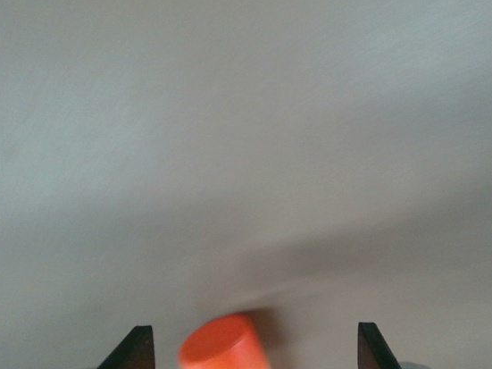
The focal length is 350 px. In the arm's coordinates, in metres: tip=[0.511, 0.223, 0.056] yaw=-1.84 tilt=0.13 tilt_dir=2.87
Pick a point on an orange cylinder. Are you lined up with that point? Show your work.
Orange cylinder: at (224, 364)
Going straight down, the gripper lands at: (263, 273)
Offset right in the picture ≈ -0.023 m
Offset up in the picture ≈ -0.040 m
Picture right, in the arm's axes = (cos(yaw), sin(yaw)) = (cos(-1.84), sin(-1.84)) = (-0.266, -0.964)
Picture up, in the arm's axes = (-sin(yaw), cos(yaw)) = (0.964, -0.266)
Move = offset right * picture right + offset up * picture up = -0.023 * (-0.266, -0.964) + (-0.040) * (0.964, -0.266) = (-0.032, 0.033) m
New position = tip + move = (0.511, 0.223) + (-0.032, 0.033) = (0.479, 0.256) m
Distance to move = sqrt((-0.032)^2 + 0.033^2) = 0.046 m
Lined up (within 0.02 m)? 0.046 >= 0.02, so no
